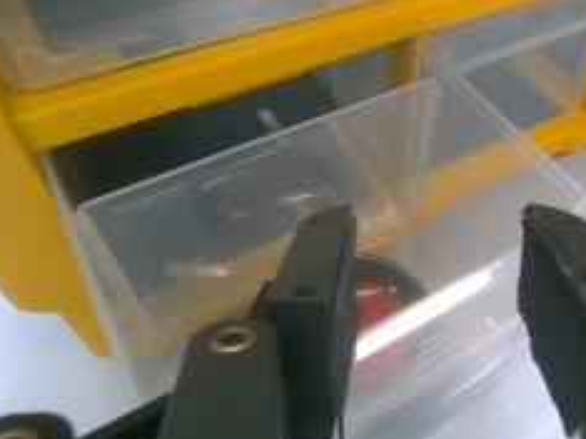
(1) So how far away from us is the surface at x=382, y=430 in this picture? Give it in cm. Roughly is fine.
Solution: Approx. 20 cm
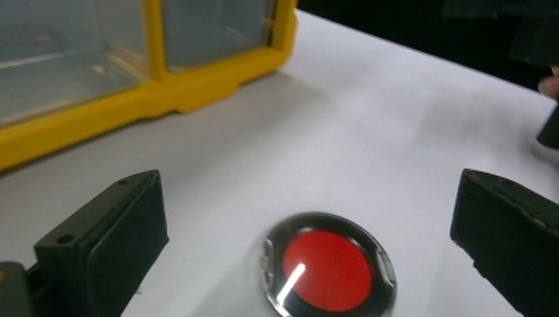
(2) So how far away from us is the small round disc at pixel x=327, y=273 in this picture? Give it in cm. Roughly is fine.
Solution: Approx. 14 cm
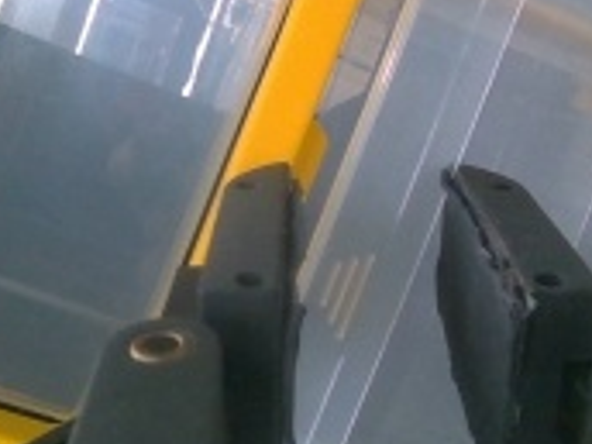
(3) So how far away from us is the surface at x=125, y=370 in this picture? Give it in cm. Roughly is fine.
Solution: Approx. 7 cm
